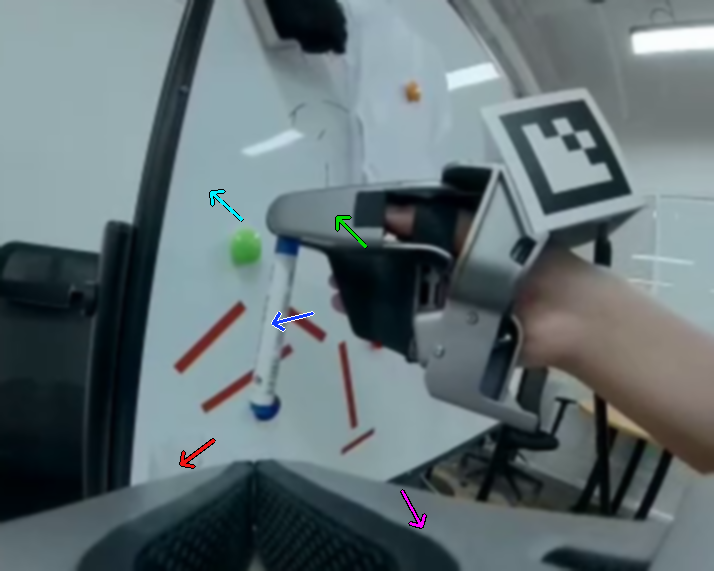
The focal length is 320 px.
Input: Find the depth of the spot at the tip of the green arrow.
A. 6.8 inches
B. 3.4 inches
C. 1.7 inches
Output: A.
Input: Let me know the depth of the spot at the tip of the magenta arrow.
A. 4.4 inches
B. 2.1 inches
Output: B.
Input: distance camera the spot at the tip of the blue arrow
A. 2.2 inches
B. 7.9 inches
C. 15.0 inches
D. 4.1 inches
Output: B.
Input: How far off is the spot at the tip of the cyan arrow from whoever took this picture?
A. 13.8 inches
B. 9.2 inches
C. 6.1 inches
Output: B.
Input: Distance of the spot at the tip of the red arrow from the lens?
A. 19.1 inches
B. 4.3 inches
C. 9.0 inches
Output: C.
